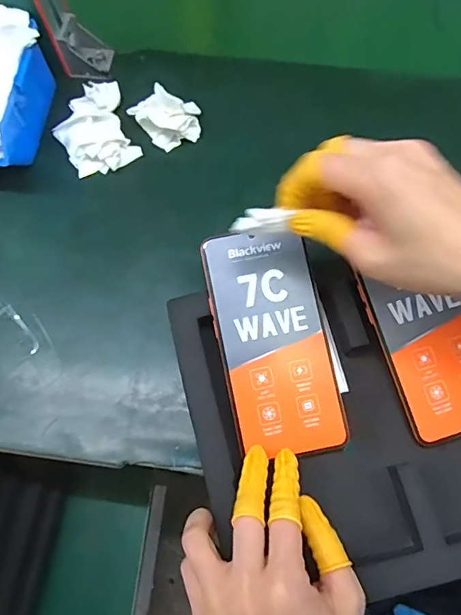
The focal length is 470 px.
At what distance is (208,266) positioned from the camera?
1.117 ft

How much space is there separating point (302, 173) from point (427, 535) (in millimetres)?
234

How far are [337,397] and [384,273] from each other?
0.367ft

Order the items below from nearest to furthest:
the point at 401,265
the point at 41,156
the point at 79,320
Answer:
the point at 401,265 < the point at 79,320 < the point at 41,156

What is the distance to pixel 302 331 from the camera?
33.4 centimetres

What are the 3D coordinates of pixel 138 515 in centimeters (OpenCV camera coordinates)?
(-10.6, 24.0, 54.4)

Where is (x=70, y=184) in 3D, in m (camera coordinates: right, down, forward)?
(-0.143, -0.110, 0.423)

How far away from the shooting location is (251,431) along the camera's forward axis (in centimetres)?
32.4

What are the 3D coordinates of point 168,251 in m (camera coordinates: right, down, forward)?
(-0.054, -0.048, 0.405)

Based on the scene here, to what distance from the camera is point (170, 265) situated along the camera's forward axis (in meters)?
0.401

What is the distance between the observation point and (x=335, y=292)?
344 millimetres

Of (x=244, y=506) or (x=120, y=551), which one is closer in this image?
(x=244, y=506)

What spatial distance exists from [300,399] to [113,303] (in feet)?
0.562

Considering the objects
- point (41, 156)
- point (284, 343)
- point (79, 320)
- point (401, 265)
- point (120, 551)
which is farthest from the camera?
point (120, 551)

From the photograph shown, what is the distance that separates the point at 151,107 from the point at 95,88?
0.196ft

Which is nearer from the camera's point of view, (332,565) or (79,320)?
(332,565)

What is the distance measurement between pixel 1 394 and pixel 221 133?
11.42 inches

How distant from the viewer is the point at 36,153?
0.429m

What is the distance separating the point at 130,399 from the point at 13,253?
166 millimetres

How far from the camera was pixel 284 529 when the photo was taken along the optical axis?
0.886 ft

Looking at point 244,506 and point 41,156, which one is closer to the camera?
point 244,506

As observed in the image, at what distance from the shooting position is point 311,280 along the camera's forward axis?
338mm

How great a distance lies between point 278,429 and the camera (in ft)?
1.063
